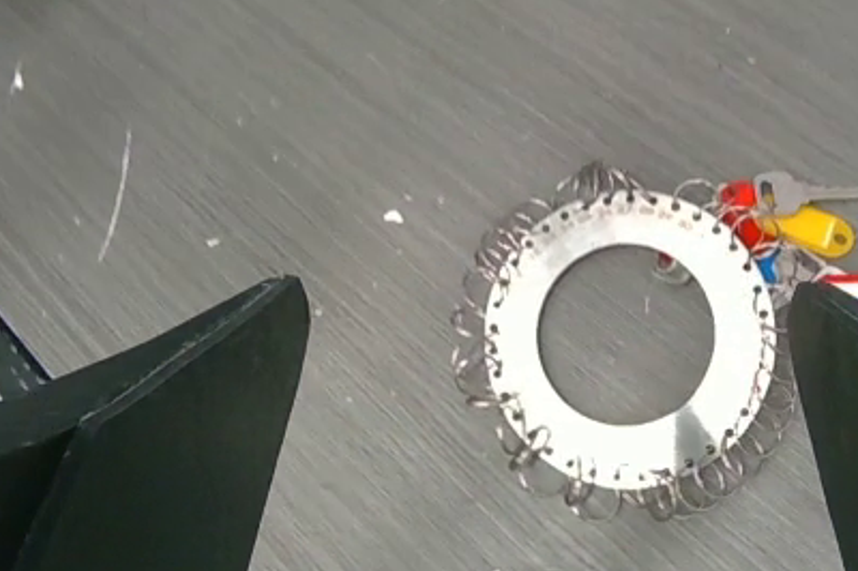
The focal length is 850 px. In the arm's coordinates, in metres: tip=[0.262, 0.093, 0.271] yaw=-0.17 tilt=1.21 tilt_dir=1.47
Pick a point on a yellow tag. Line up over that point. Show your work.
Yellow tag: pixel (814, 230)
Going straight down, the gripper lands at: (648, 418)
Error right in the picture ~ 0.081 m
Error up in the picture ~ 0.084 m
Picture right, in the arm's axes = (cos(yaw), sin(yaw)) = (cos(-0.17), sin(-0.17)) = (0.986, -0.169)
Picture up, in the arm's axes = (-sin(yaw), cos(yaw)) = (0.169, 0.986)
Move = error right * picture right + error up * picture up = 0.081 * (0.986, -0.169) + 0.084 * (0.169, 0.986) = (0.094, 0.069) m
Target = tip + move = (0.262, 0.093) + (0.094, 0.069) = (0.356, 0.162) m
Distance to move = sqrt(0.094**2 + 0.069**2) = 0.117 m
Lined up already (within 0.02 m)? 0.117 >= 0.02, so no
